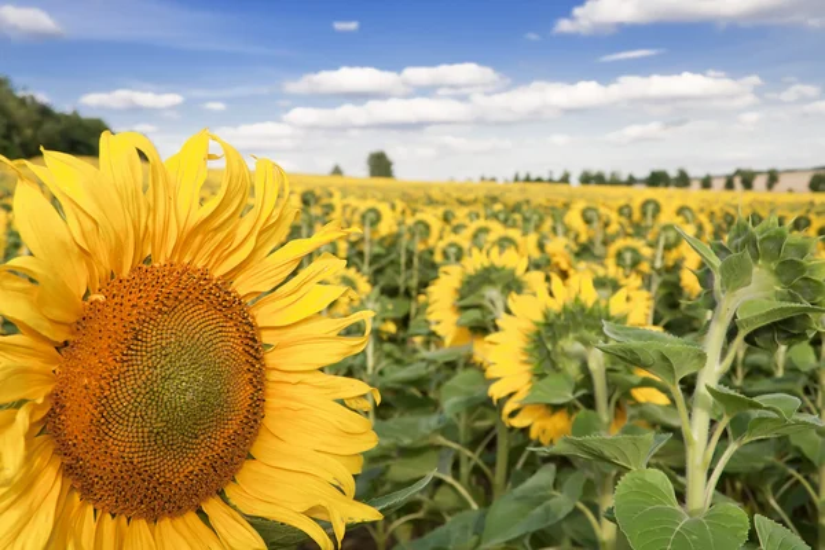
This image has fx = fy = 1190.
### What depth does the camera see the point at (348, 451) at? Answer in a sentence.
From where the picture was taken, the point at (348, 451) is about 1.34 m away.

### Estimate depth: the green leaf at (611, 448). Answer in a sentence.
The camera is separated from the green leaf at (611, 448) by 1.33 m.

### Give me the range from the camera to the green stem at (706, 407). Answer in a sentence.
The distance between the camera and the green stem at (706, 407) comes out to 1.41 m.

